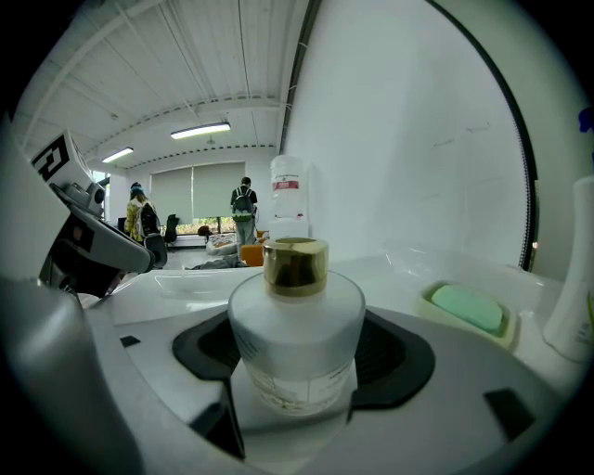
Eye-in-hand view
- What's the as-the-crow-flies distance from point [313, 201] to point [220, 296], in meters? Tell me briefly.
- In the real scene, point [313, 201] and point [220, 296] are separated by 0.887 meters, point to point.
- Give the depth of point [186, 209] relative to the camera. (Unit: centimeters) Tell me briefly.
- From where the picture was taken, point [186, 209] is about 354.4 centimeters away.
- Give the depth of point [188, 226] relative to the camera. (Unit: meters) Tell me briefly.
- Along the camera's viewing axis, point [188, 226] is 3.645 meters out.
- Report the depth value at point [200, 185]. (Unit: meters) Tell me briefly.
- Seen from the camera, point [200, 185] lies at a depth of 3.522 meters.
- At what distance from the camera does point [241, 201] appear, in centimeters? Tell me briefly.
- The camera sees point [241, 201] at a depth of 240.0 centimeters.
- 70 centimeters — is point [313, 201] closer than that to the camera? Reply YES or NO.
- NO.
